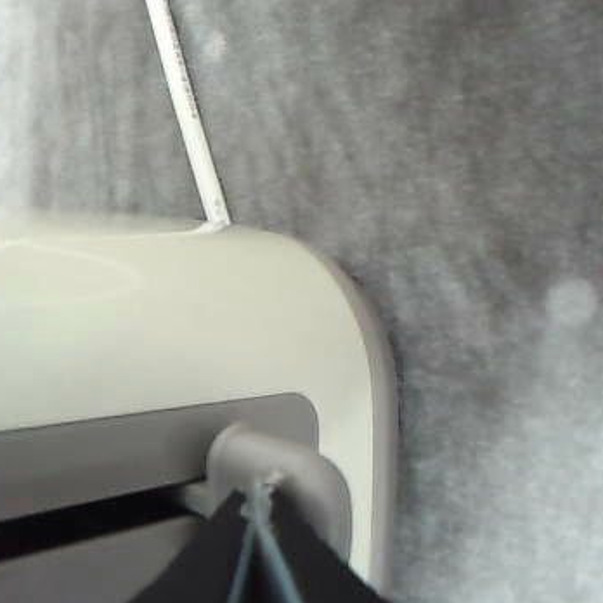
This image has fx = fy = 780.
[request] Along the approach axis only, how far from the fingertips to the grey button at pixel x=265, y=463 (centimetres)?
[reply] 2.1 cm
